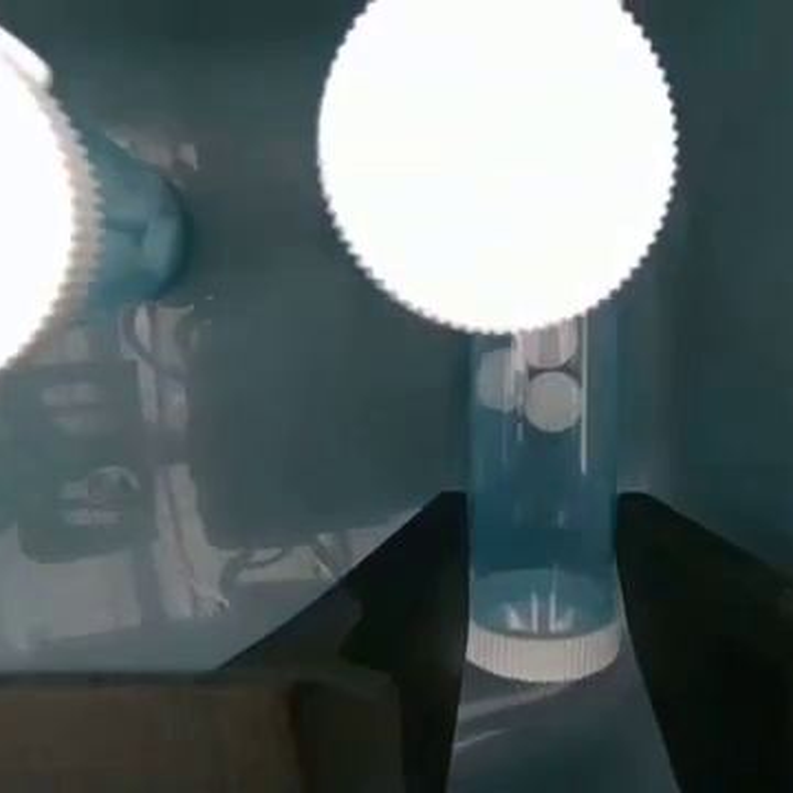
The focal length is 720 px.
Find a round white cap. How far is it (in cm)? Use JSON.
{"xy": [498, 120], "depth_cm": 4.9}
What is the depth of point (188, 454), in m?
0.11
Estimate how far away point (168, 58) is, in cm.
9.7
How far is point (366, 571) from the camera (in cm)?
7.8
